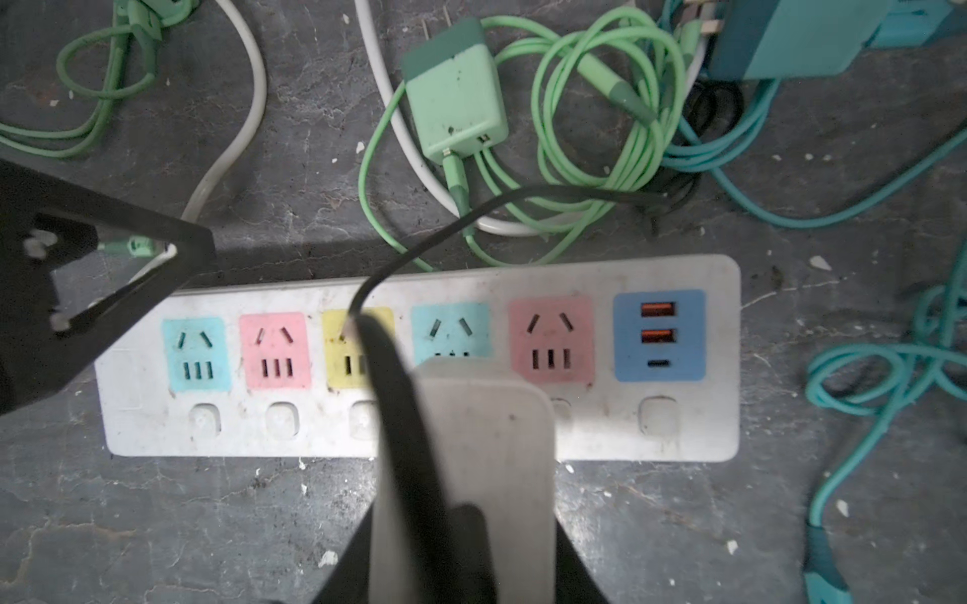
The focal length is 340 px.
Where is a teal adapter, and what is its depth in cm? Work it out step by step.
Pixel: (451, 78)
Edge pixels: (409, 103), (498, 79)
Size in pixels = √((498 − 409)² + (103 − 79)²) = 92 px
Real size ≈ 4.2 cm
Depth = focal length × real size / size in pixels = 340 × 4.2 / 92 = 15.5 cm
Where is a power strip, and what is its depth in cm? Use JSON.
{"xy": [236, 374], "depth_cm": 16.5}
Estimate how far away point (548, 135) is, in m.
0.156
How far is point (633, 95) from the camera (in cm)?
14.2
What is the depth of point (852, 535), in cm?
15.4
